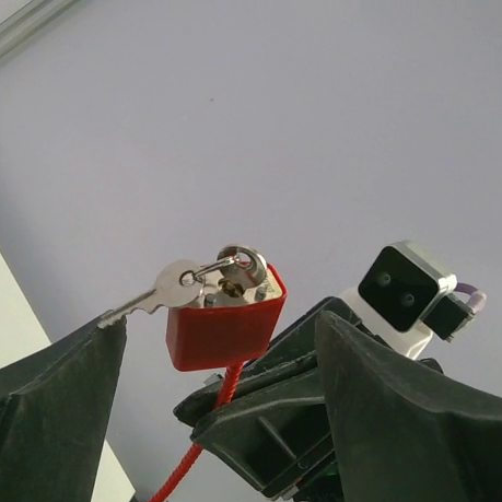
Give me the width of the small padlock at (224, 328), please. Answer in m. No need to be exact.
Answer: 0.04 m.
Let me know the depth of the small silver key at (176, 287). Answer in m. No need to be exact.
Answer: 0.12 m.
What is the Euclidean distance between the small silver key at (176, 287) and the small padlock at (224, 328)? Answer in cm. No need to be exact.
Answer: 2 cm.
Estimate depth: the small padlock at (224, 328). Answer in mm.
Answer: 127 mm.
